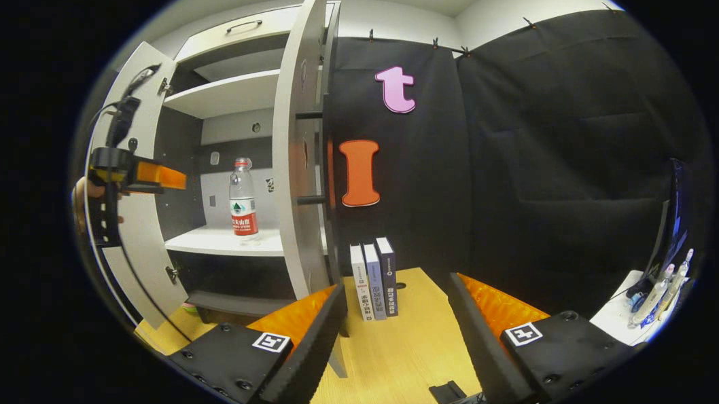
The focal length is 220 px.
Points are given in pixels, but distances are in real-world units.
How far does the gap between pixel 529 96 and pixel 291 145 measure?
37.86 inches

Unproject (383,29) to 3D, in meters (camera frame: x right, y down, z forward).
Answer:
(0.104, -1.322, 1.021)

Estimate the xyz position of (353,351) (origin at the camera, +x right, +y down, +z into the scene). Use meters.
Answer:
(-0.037, 0.490, 0.488)

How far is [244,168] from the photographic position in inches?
18.68

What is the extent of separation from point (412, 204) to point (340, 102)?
25.40 inches

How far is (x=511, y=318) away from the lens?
71 mm

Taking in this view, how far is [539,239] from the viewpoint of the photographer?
645 mm

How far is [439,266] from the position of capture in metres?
1.041

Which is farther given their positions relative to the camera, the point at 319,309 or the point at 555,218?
the point at 555,218

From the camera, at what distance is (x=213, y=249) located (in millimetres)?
436

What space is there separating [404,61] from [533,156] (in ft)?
2.779

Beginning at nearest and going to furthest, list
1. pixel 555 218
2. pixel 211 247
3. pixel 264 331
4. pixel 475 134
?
pixel 264 331 → pixel 211 247 → pixel 555 218 → pixel 475 134

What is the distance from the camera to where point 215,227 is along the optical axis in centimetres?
68.6

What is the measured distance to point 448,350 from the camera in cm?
43.2

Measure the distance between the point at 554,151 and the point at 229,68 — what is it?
1264 mm

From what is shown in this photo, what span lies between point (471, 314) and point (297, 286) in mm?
175

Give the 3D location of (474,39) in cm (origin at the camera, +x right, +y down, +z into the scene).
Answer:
(77.8, -133.9, 97.3)

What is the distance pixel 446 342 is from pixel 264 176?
86.3cm

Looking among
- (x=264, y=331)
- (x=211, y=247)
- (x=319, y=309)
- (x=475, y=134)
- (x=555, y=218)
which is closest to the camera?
(x=264, y=331)

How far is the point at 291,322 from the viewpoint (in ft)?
0.314

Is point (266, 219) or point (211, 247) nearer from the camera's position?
point (211, 247)

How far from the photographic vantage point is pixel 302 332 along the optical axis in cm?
8.7

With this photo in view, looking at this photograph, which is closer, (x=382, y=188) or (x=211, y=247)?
(x=211, y=247)
